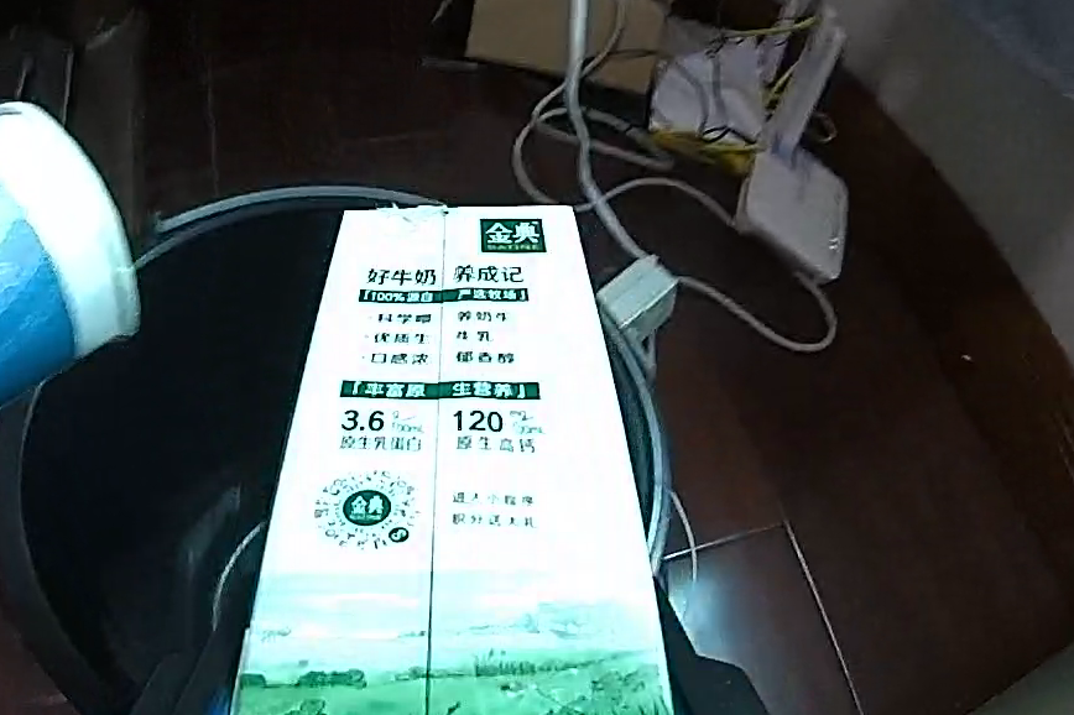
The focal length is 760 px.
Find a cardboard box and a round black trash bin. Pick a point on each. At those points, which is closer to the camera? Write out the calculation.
Cardboard box: pixel (454, 678), depth ≈ 8.5 cm
Round black trash bin: pixel (139, 466), depth ≈ 34.3 cm
Comparison: 8.5 < 34.3
Closer to the camera: cardboard box
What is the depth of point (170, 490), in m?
0.368
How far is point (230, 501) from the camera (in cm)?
39.1
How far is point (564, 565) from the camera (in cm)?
9.7
